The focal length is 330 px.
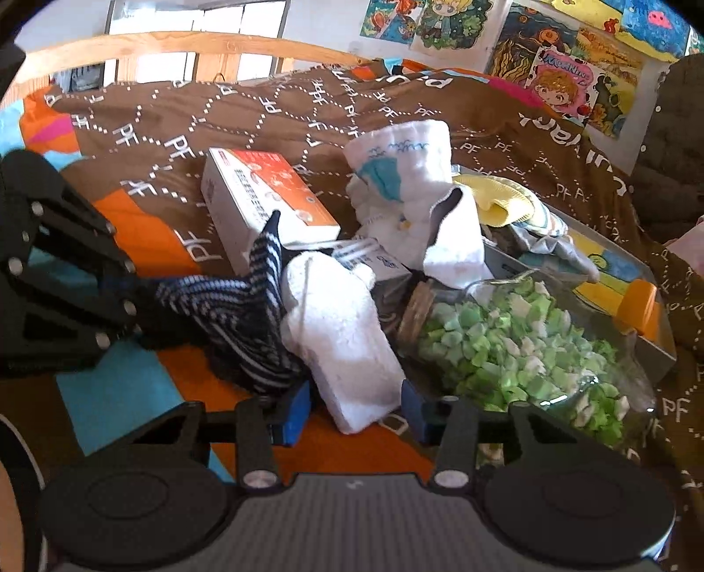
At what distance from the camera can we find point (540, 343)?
0.168 m

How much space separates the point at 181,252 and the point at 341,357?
140 mm

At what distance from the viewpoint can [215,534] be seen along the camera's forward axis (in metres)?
0.039

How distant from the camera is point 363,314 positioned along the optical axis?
172 mm

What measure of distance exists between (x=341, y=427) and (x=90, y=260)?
0.152m

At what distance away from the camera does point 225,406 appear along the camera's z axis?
0.147 metres

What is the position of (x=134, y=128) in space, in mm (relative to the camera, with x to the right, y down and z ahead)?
(-266, -213, 281)

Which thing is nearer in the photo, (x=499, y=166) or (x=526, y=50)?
(x=499, y=166)

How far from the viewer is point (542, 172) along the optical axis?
0.477 m

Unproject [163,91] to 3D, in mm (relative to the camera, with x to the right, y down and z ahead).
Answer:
(-265, -295, 316)

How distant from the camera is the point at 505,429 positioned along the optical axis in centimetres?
8.0

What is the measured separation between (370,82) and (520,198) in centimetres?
61.9

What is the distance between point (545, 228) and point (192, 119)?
0.411 metres

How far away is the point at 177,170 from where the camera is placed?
285 mm

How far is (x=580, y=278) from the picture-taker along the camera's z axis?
0.239 metres

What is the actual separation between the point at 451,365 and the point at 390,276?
0.257 feet

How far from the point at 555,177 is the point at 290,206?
0.482 metres

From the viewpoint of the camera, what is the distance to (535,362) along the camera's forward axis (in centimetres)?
15.5

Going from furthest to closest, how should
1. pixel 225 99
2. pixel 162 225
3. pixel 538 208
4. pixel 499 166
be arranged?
pixel 499 166 → pixel 225 99 → pixel 538 208 → pixel 162 225

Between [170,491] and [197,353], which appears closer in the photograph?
[170,491]

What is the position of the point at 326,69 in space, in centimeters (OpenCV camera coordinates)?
(-8.3, -66.1, 73.5)

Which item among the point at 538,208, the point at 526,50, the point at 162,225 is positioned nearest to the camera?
the point at 162,225

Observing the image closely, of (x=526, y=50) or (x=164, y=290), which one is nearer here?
(x=164, y=290)
